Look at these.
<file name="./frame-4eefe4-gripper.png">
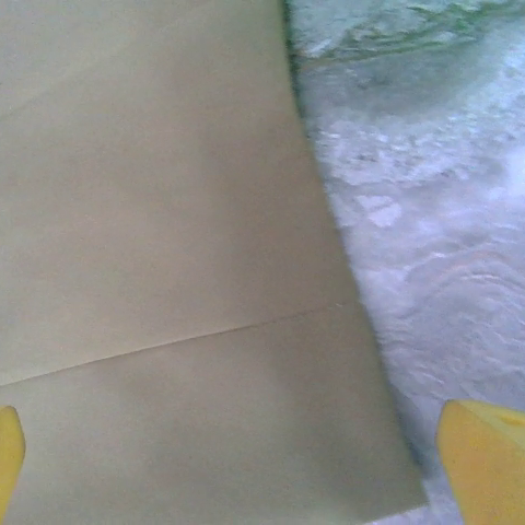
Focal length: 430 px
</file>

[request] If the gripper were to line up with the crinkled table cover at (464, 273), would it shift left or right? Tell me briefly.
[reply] Right, judging by the image.
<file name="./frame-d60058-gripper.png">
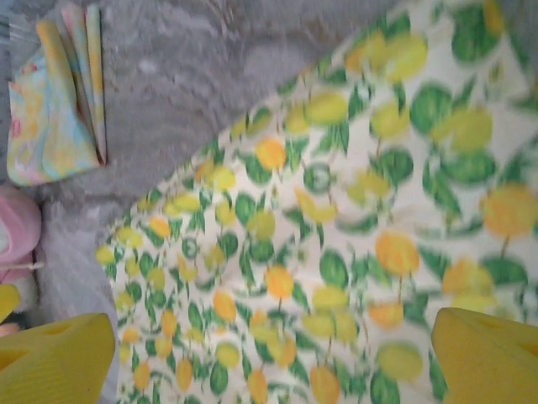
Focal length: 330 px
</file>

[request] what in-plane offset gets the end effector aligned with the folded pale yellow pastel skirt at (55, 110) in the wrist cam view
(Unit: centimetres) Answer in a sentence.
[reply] It needs 25.7 cm left and 0.6 cm up.
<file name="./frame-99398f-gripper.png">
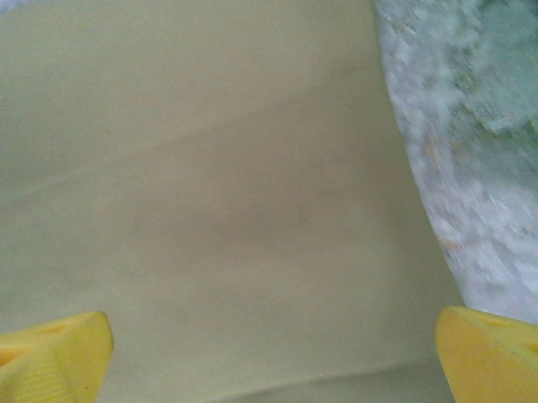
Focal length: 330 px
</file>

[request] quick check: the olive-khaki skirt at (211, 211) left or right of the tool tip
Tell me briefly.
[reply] Going by the photo, left.
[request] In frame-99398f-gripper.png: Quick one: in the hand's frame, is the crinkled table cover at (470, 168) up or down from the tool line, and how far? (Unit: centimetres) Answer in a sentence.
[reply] Go 1.7 cm up.
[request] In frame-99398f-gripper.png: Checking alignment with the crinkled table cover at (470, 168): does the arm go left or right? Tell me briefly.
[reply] right
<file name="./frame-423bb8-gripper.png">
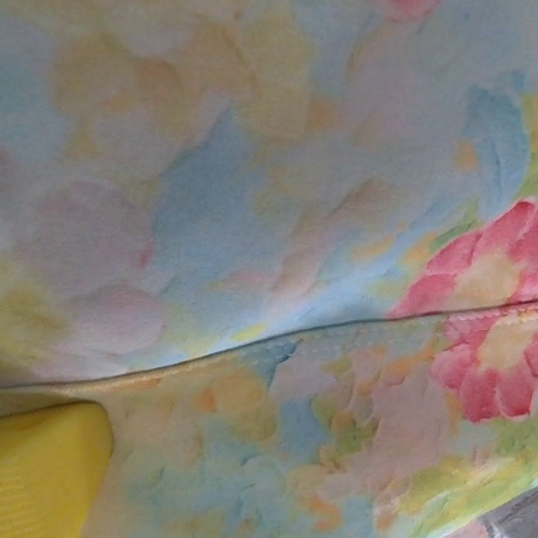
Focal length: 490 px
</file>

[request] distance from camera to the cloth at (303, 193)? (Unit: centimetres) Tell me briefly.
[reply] Estimated at 8.5 cm.
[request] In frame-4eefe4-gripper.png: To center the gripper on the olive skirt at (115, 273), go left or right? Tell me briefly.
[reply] The olive skirt at (115, 273)? left.
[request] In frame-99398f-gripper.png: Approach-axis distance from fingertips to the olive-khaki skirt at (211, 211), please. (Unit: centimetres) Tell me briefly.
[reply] 11.0 cm.
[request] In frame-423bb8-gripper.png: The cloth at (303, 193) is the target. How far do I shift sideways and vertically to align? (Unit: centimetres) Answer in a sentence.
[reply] The move is 0.7 cm left and 4.3 cm up.
